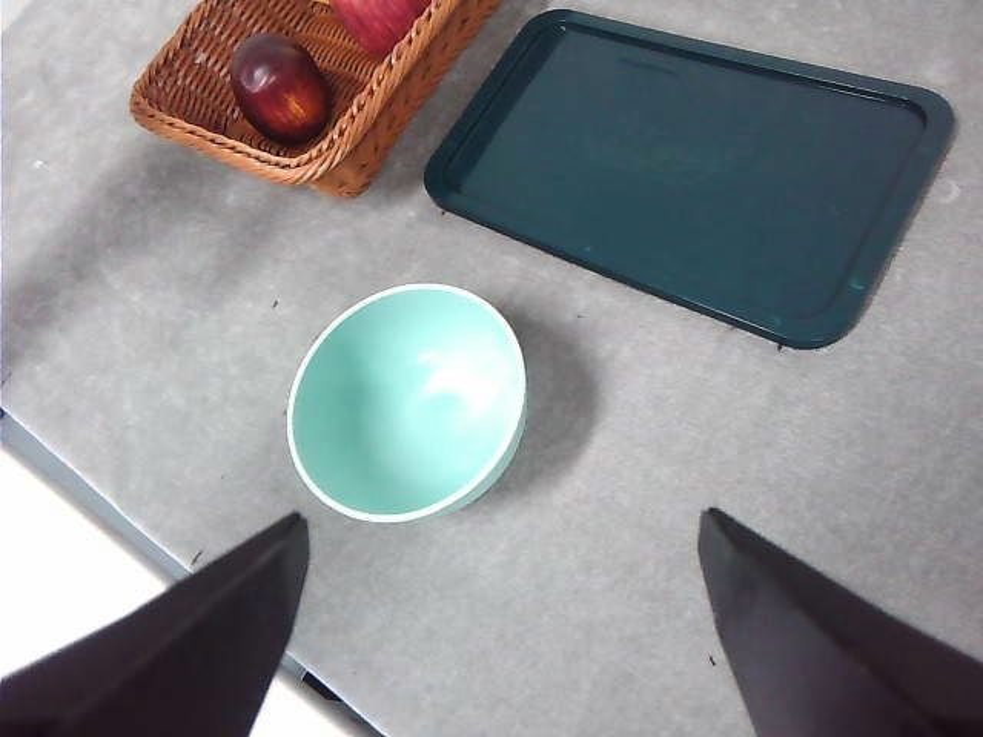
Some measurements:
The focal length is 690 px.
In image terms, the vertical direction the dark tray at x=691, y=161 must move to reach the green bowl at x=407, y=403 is down.
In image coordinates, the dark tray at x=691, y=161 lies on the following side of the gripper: right.
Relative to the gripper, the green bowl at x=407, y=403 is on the left.
